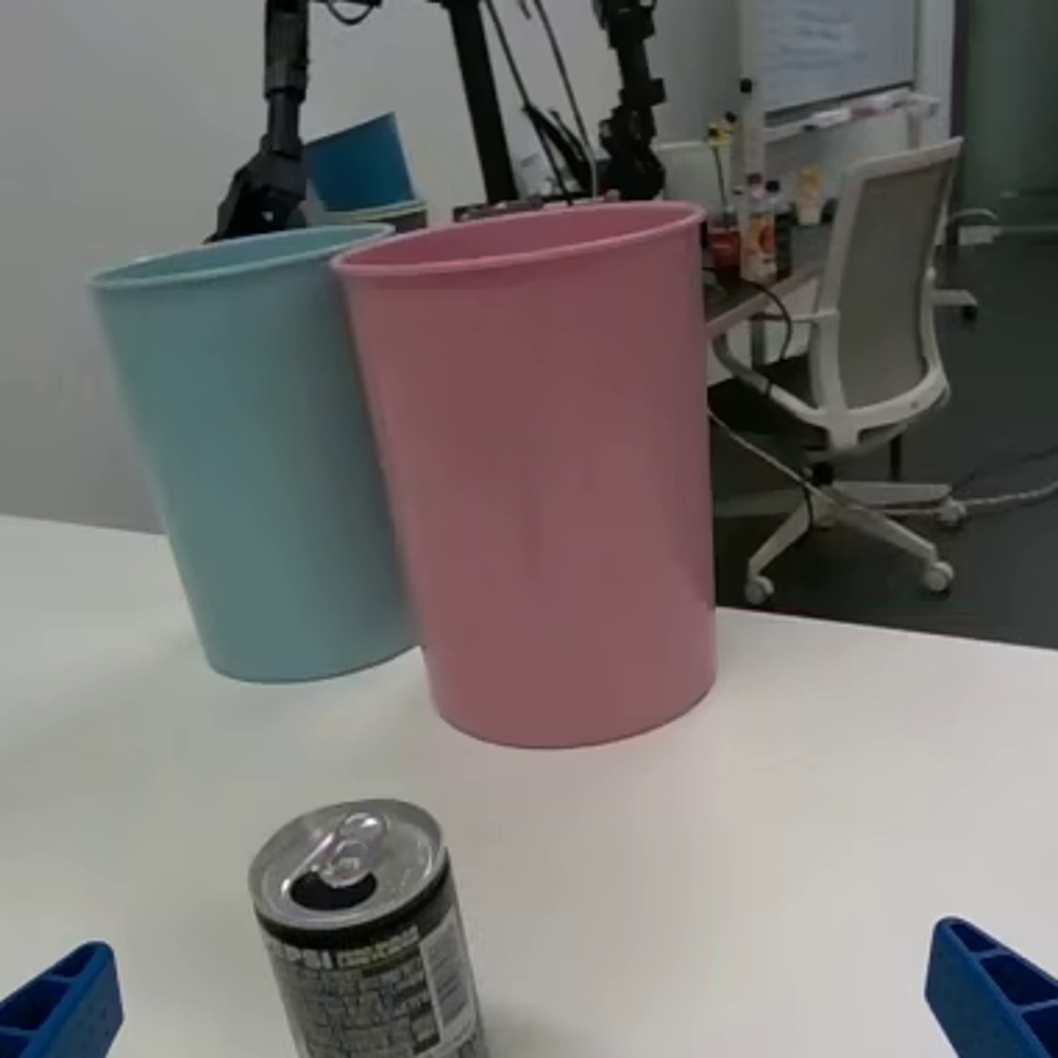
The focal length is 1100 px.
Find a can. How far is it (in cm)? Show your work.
Pixel: (363, 934)
Edge pixels: (290, 1023), (470, 972)
Span in pixels = sqrt((470 - 290)^2 + (1023 - 972)^2) = 187 px
Actual span ≈ 4.9 cm
Distance from the camera = focal length * actual span / span in pixels = 1100 * 4.9 / 187 = 28.8 cm
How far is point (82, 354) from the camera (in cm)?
174.4
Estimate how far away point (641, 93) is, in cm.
106.6
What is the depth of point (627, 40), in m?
1.05
